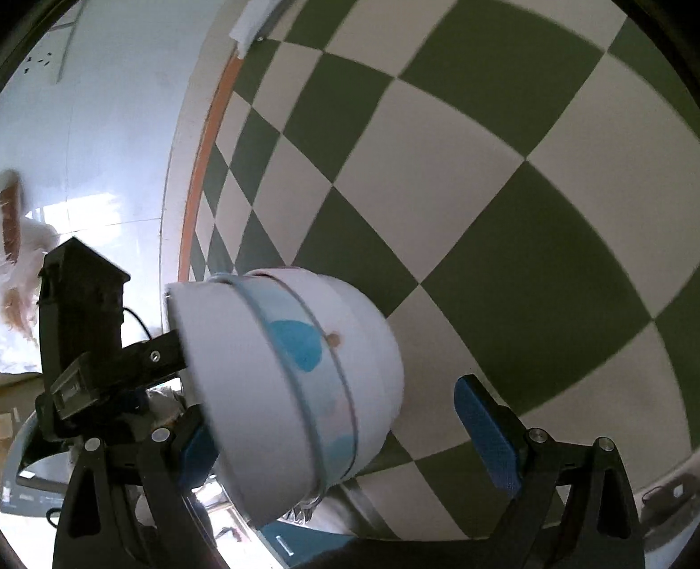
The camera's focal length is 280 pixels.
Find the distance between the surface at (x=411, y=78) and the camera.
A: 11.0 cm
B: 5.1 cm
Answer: A
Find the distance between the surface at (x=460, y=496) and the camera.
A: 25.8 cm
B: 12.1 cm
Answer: B
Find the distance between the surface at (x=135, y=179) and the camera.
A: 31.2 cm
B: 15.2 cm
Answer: A
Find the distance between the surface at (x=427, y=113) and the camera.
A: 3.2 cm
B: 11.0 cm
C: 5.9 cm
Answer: B
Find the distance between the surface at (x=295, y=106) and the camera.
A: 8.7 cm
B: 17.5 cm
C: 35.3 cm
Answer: B
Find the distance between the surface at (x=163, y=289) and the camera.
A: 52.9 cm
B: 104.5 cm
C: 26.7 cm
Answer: A
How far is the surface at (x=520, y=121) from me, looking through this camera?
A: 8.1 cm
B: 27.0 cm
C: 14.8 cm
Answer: A
